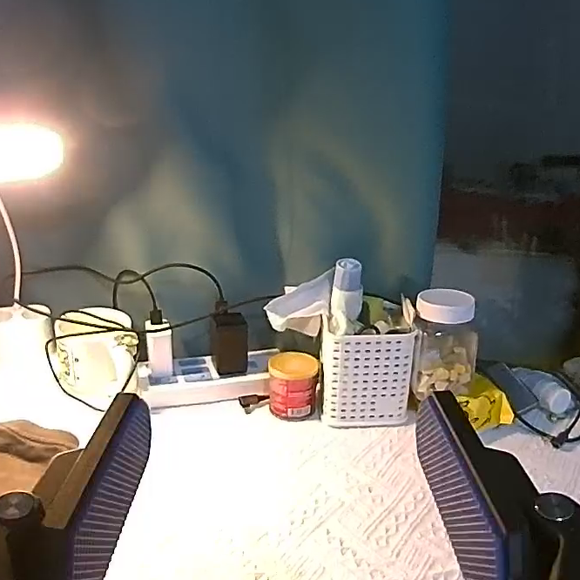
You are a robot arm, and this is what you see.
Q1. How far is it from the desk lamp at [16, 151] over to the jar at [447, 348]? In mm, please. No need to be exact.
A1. 501 mm or so.

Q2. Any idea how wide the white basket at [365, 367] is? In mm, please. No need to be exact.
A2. I'd say 95 mm.

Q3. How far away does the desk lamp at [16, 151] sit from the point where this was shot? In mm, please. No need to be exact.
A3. About 498 mm.

